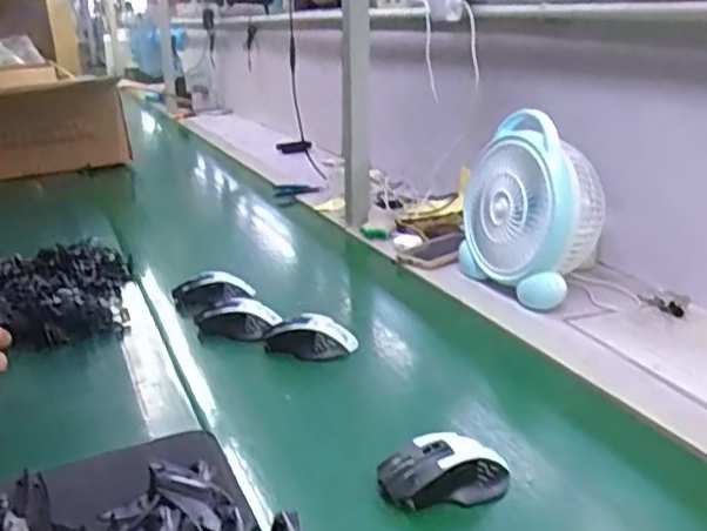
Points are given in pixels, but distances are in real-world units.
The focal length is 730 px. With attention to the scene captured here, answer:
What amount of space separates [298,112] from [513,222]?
1272 millimetres

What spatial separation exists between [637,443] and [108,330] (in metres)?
0.73

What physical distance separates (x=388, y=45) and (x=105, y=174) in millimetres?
1060

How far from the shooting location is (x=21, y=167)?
77.88 inches

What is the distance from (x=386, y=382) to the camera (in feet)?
3.10

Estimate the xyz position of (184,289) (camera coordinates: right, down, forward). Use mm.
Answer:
(-252, 36, 1088)

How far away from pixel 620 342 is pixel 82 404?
2.173ft

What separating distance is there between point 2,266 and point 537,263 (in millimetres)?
820

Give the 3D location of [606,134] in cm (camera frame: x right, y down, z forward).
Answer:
(41.8, -21.6, 120.1)

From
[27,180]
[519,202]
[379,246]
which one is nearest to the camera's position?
[519,202]

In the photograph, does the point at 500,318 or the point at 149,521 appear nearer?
the point at 149,521

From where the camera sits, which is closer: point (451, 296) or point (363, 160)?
point (451, 296)

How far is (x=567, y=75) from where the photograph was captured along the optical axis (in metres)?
1.21

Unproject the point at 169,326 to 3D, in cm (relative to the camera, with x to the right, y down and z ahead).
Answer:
(-25.1, 8.2, 99.1)

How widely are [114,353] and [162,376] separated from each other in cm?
10.7

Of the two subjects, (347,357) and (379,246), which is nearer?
(347,357)

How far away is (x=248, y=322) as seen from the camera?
0.96m

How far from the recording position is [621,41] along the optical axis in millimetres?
1088

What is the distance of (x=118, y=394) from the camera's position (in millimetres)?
829

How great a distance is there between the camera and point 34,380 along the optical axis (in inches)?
35.19

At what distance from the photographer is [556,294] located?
3.279ft

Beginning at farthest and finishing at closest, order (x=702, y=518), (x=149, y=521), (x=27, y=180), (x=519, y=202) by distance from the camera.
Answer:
1. (x=27, y=180)
2. (x=519, y=202)
3. (x=702, y=518)
4. (x=149, y=521)

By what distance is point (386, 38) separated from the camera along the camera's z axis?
4.731 feet
